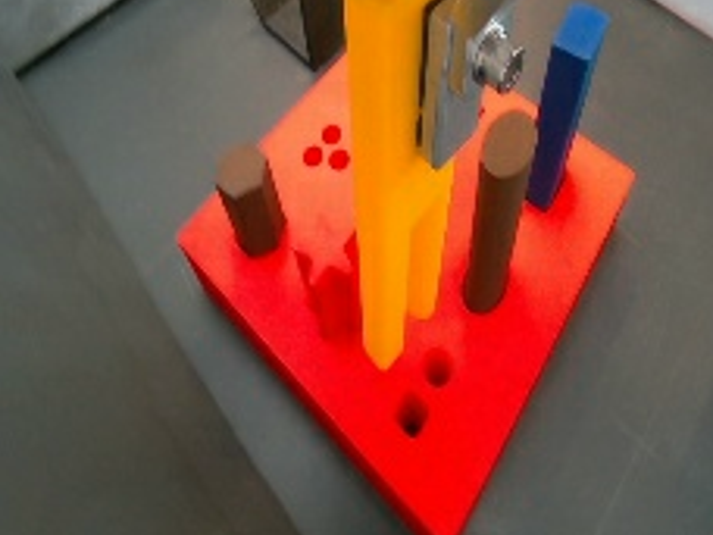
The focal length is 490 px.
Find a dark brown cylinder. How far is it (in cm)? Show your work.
Pixel: (511, 145)
Opposite edges: (477, 207), (517, 215)
Span in pixels = sqrt((517 - 477)^2 + (215 - 207)^2) = 41 px
True span ≈ 2.0 cm
Distance from the camera = focal length * true span / span in pixels = 490 * 2.0 / 41 = 23.9 cm
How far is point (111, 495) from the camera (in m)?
0.242
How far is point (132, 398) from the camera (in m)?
0.290
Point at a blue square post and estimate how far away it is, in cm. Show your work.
Pixel: (580, 42)
Opposite edges: (542, 100), (578, 111)
Span in pixels = sqrt((578 - 542)^2 + (111 - 100)^2) = 38 px
True span ≈ 2.0 cm
Distance from the camera = focal length * true span / span in pixels = 490 * 2.0 / 38 = 25.8 cm
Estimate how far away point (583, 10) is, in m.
0.267
